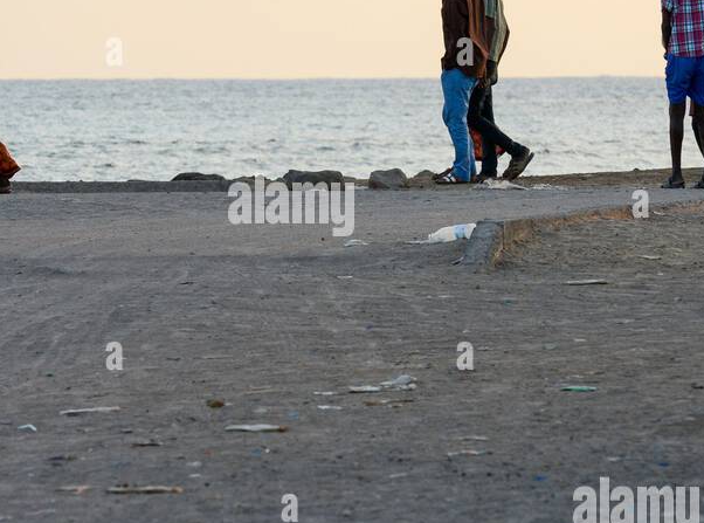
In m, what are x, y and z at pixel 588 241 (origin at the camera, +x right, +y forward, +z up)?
(1.50, 12.57, 0.13)

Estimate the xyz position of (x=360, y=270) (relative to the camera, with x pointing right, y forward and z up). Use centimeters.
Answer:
(5, 1187, -6)

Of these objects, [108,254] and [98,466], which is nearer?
[98,466]

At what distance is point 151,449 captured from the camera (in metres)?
6.86

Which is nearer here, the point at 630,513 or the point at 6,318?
the point at 630,513

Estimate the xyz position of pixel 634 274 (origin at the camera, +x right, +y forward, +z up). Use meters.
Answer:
(1.67, 11.75, -0.08)

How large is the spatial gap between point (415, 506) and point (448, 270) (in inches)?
231

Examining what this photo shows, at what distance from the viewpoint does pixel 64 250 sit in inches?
510

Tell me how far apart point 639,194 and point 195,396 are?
774cm

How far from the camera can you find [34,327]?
973 centimetres

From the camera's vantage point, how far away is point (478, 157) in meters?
18.7

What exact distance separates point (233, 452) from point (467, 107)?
11063 mm

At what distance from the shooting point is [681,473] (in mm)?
6372

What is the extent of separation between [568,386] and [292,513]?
8.04 feet

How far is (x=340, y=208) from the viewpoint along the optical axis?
16239 millimetres

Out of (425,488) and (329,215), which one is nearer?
(425,488)

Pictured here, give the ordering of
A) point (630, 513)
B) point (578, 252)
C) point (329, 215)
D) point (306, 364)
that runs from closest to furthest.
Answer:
point (630, 513) < point (306, 364) < point (578, 252) < point (329, 215)

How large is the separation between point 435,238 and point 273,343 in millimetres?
3919

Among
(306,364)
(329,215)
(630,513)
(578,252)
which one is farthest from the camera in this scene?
(329,215)

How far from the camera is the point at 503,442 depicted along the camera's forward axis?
6.90 m

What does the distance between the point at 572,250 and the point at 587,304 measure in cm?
175

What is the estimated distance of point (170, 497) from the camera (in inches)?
240

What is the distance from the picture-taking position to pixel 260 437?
7056 millimetres
